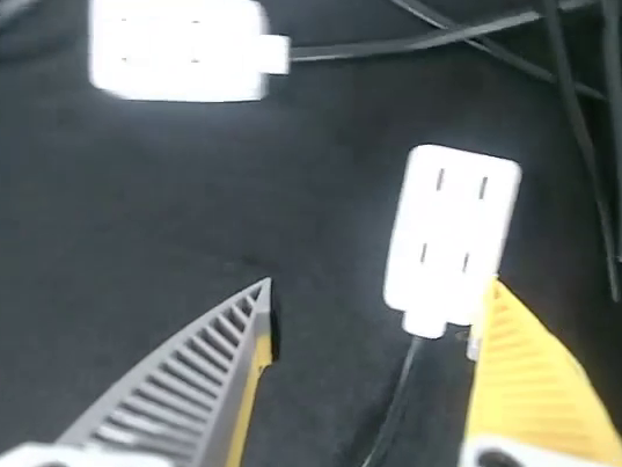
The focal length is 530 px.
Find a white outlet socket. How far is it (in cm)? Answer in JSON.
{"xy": [452, 238], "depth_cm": 15.0}
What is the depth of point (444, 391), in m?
0.172
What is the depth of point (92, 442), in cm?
7.9
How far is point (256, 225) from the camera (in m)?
0.180
